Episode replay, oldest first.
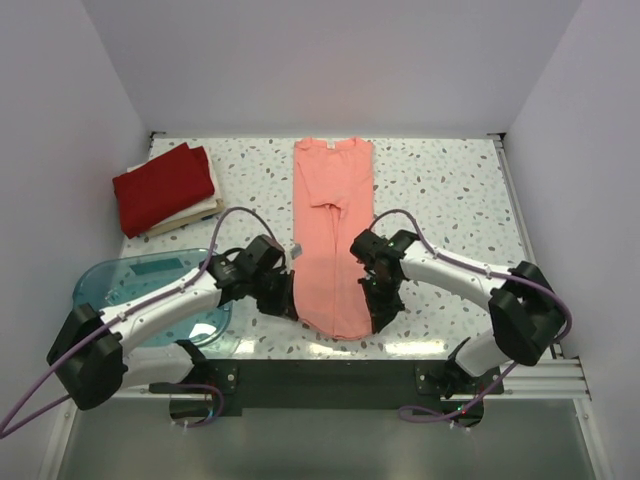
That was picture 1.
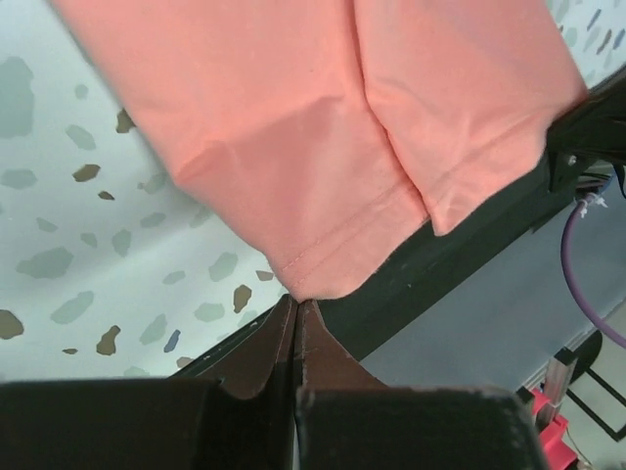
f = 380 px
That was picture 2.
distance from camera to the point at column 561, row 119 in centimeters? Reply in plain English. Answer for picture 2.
The depth is 20.4 cm.
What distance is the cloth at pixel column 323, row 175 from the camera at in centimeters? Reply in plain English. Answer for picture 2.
Looks like 20.0 cm.
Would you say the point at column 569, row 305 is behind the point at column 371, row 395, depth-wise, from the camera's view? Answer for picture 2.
Yes
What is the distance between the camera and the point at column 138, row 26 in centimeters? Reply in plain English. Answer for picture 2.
The point at column 138, row 26 sits about 14.0 cm away.
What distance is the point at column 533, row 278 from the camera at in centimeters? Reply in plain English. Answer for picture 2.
The depth is 44.8 cm.
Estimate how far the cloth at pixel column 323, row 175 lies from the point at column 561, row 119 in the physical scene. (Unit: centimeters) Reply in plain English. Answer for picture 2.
Estimated: 13.3 cm.
